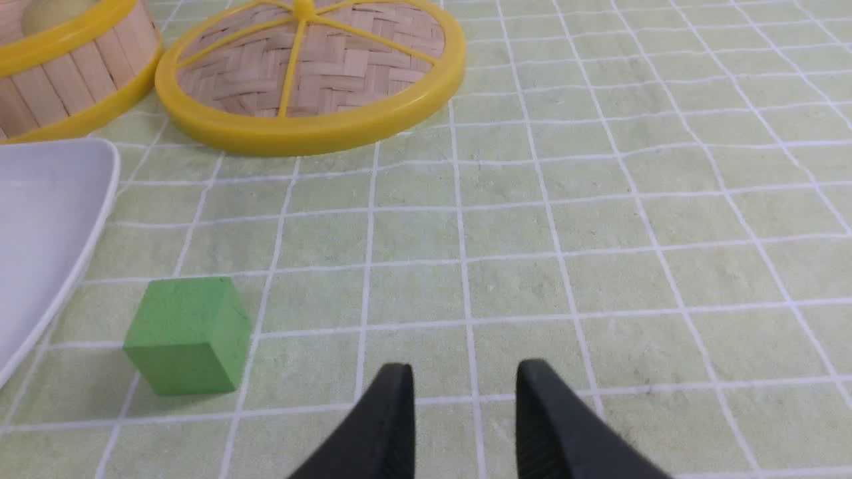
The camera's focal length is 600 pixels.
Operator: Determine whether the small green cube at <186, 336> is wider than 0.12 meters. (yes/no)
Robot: No
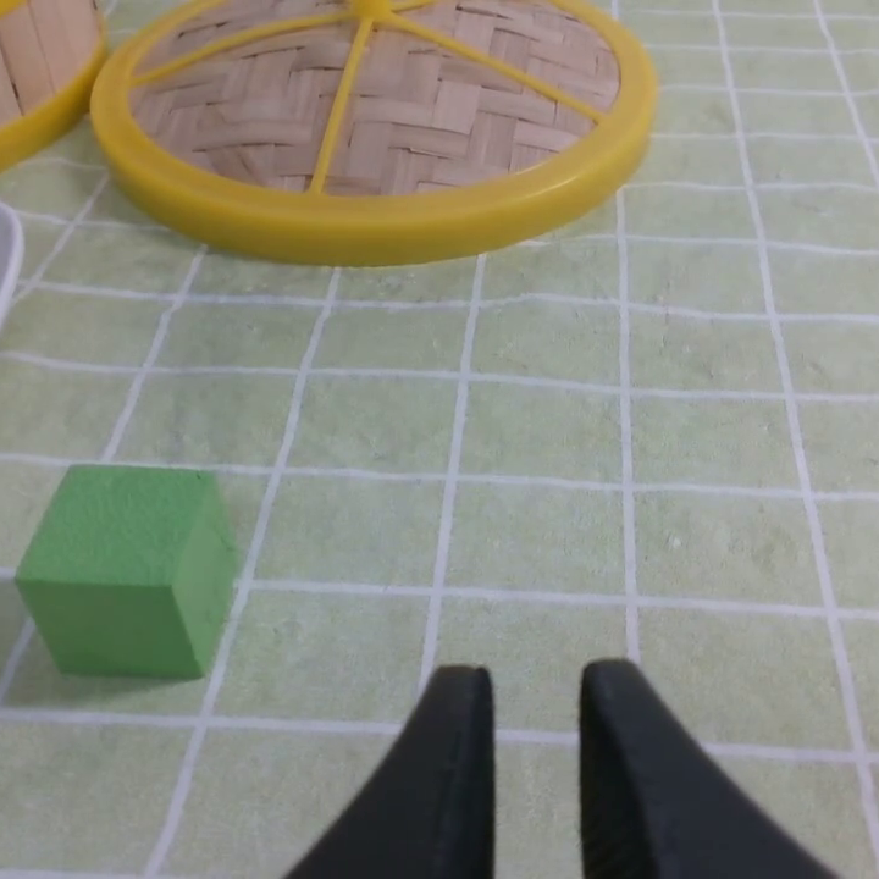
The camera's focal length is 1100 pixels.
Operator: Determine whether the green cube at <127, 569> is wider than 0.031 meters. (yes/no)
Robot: Yes
